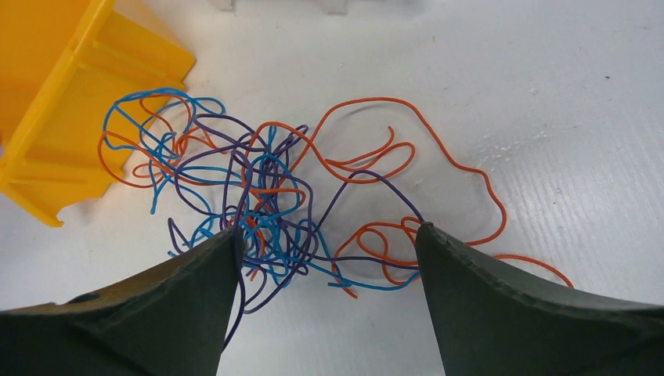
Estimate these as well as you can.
the yellow bin at (91, 50) forward separation from the jaw tips along the approach axis = 102 mm.
